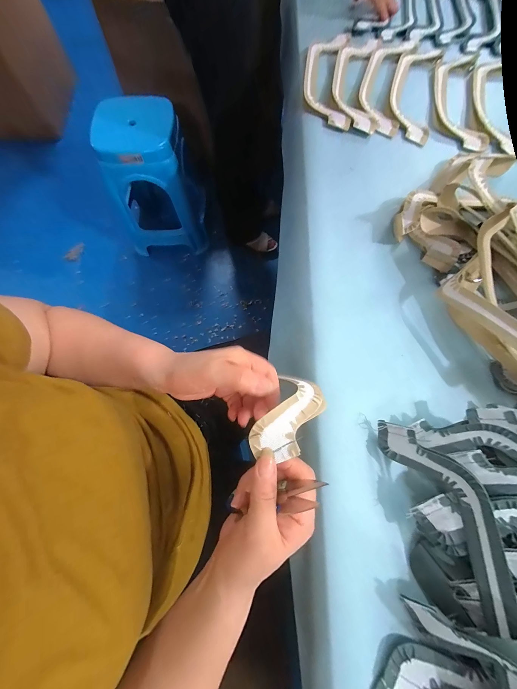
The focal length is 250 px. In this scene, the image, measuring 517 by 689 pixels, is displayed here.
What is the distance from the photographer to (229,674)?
42.2cm

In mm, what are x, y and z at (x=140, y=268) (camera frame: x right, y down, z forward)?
(-559, -361, 1177)

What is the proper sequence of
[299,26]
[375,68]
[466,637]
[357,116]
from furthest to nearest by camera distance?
[299,26]
[375,68]
[357,116]
[466,637]

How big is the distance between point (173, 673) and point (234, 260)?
46.45 inches

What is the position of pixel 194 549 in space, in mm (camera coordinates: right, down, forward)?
(-83, 265, 321)

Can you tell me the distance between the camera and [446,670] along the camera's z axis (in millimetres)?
222

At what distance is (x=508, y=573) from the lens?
0.211 meters

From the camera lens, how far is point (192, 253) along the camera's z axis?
1.200 meters

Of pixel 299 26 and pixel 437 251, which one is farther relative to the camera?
pixel 299 26

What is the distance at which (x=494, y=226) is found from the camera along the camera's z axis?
12.55 inches

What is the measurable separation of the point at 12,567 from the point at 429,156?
0.695 m

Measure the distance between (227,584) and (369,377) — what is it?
24.8 cm

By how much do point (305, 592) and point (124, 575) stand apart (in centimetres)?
20.2

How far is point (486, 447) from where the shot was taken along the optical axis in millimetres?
253

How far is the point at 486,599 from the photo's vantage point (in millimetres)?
213

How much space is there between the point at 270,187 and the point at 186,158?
40.2 centimetres

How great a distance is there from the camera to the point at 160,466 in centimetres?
31.8

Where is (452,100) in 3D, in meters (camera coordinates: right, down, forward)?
(0.366, -0.459, 0.466)

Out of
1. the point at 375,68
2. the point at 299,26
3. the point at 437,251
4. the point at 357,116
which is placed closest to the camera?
the point at 437,251

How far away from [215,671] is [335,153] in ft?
2.134

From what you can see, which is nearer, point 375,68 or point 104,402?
point 104,402

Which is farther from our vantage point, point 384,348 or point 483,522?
point 384,348

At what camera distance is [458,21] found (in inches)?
20.92
